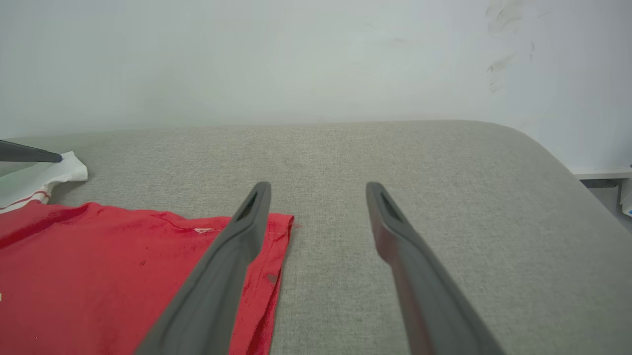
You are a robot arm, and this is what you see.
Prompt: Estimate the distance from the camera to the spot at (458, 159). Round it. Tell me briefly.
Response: 28 cm.

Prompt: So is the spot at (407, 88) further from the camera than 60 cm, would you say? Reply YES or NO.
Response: NO

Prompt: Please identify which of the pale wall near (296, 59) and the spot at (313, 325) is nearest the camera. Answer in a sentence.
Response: The spot at (313, 325) sits closer.

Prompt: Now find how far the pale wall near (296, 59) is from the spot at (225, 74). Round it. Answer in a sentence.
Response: It's about 14 cm.

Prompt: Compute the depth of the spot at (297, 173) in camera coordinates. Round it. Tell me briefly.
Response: Looks like 27 cm.

